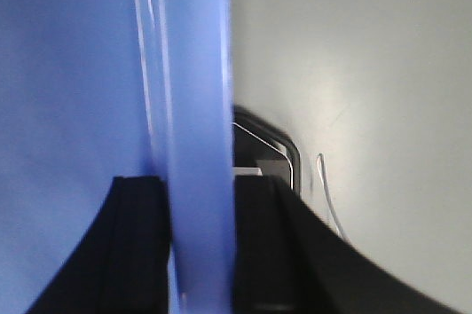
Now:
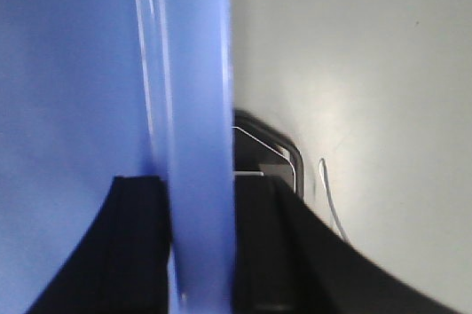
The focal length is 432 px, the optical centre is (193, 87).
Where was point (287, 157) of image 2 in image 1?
[283, 152]
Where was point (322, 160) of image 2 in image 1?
[320, 155]
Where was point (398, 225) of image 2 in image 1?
[395, 219]
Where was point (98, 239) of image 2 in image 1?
on the gripper
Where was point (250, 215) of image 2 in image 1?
on the gripper
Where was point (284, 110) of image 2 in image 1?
[282, 105]
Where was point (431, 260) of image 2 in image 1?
[428, 253]
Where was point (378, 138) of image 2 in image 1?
[375, 133]
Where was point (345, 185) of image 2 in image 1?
[343, 180]
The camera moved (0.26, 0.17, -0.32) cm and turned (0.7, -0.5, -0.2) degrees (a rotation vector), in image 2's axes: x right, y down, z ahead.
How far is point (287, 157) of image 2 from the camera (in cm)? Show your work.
Same point in image 1: (283, 152)
Lens distortion: small
Corrected for the turn = (283, 152) rotated by (-0.7, 0.5, 0.2) degrees = (287, 158)
Disparity in y = 158 − 157 = 1 px, too small to triangulate
Estimated depth ≈ 126.1 cm
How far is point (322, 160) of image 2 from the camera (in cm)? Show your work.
Same point in image 1: (320, 155)
Lens distortion: small
Corrected for the turn = (320, 155) rotated by (-0.7, 0.5, 0.2) degrees = (324, 161)
Disparity in x = 324 − 322 = 2 px, too small to triangulate
Estimated depth ≈ 98.4 cm
